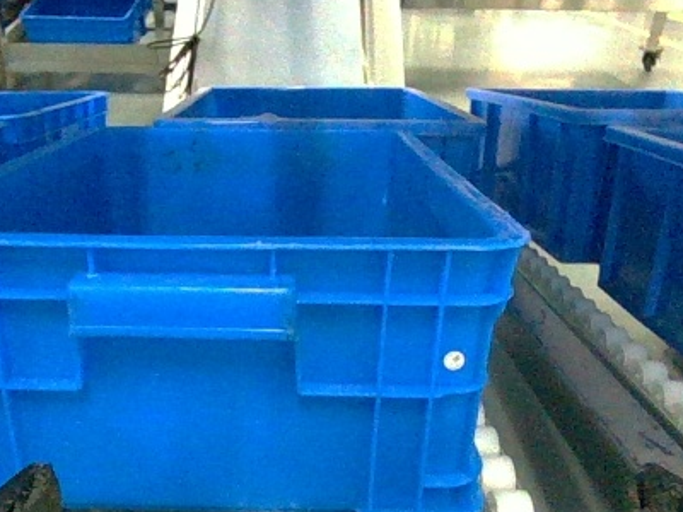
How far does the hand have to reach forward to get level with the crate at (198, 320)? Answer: Approximately 19.4 centimeters.
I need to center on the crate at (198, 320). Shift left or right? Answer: left
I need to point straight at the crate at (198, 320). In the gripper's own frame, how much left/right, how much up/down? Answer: Left by 4.6 centimeters / down by 7.8 centimeters.
